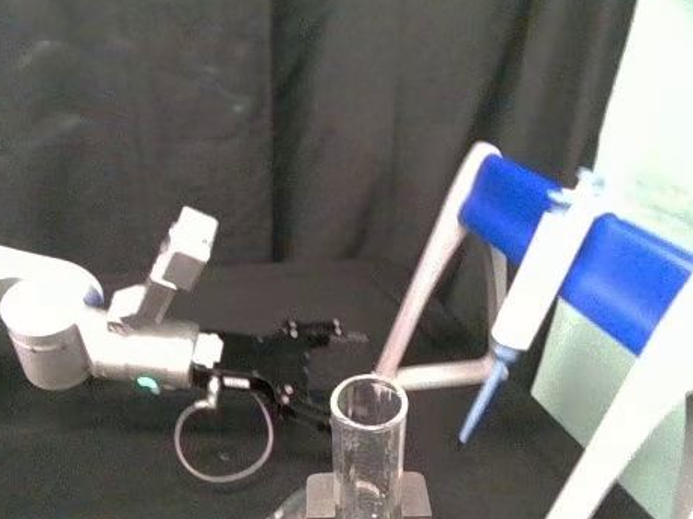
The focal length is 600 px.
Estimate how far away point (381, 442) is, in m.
0.129
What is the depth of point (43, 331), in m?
0.455
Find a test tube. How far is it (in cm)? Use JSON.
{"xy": [370, 405], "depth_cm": 13.7}
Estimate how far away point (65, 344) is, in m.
0.472
